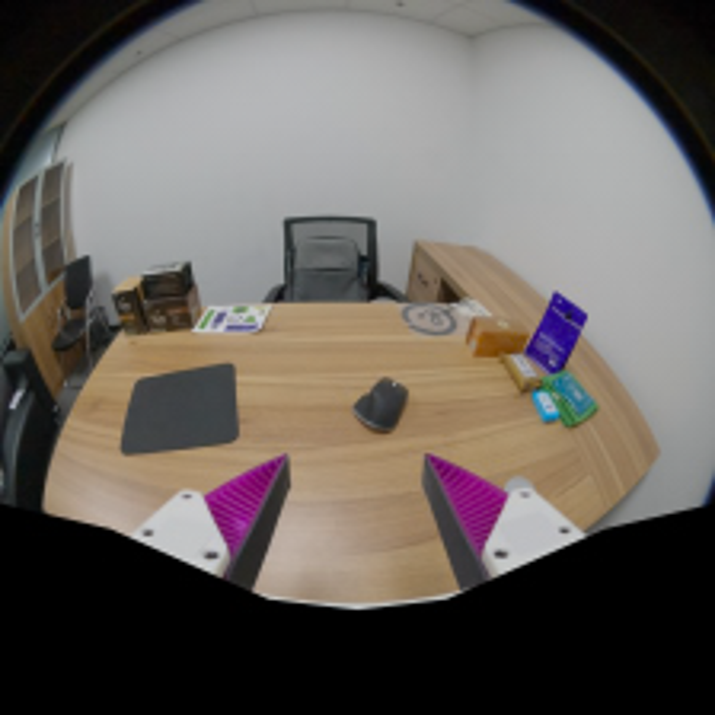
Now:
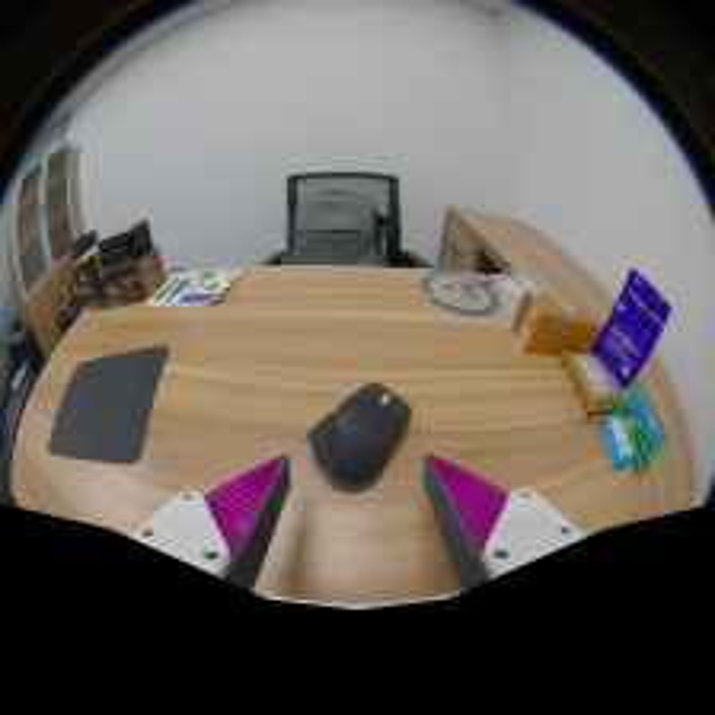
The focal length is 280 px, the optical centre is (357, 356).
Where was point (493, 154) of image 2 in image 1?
[455, 187]
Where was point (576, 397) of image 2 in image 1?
[510, 381]
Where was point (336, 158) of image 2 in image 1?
[318, 196]
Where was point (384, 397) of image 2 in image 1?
[393, 383]
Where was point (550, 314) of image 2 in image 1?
[490, 331]
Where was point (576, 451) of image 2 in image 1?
[512, 412]
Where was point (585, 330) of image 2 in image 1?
[517, 338]
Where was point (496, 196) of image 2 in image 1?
[457, 225]
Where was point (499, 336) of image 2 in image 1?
[457, 347]
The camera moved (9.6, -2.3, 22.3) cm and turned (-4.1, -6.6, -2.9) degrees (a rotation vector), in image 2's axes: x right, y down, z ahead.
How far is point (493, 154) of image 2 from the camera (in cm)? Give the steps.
Same point in image 1: (455, 187)
Lens distortion: too large to triangulate
Depth by eye ≈ 116.4 cm
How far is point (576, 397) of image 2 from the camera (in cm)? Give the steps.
Same point in image 1: (510, 381)
Lens distortion: too large to triangulate
Depth by eye ≈ 31.8 cm
